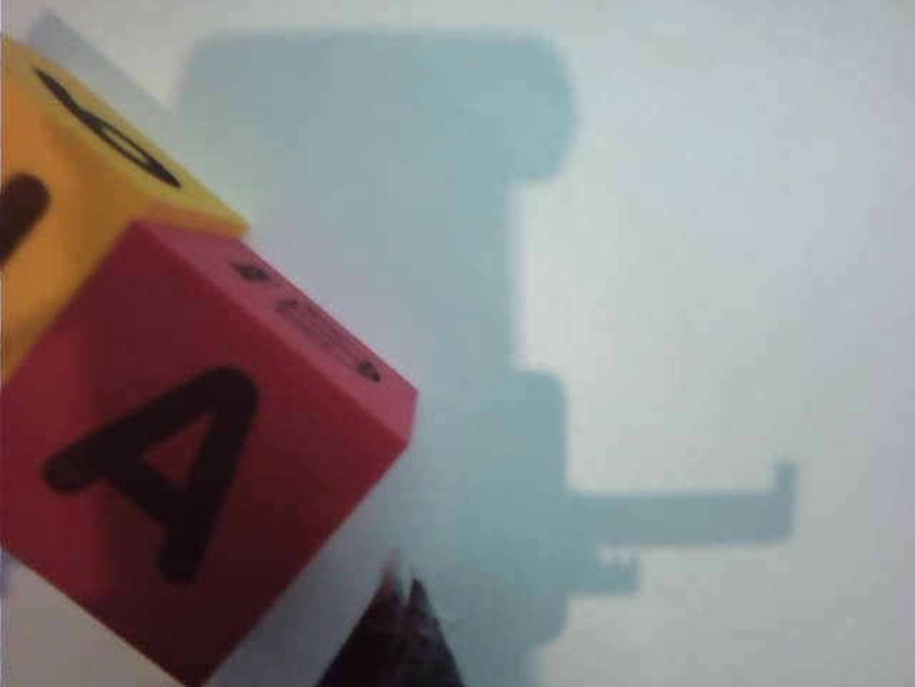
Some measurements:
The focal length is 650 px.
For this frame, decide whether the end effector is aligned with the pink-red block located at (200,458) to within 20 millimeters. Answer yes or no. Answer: No.
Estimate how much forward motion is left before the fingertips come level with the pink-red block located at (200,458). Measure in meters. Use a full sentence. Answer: The remaining forward travel before the fingers are even with the pink-red block located at (200,458) is 0.009 meters.
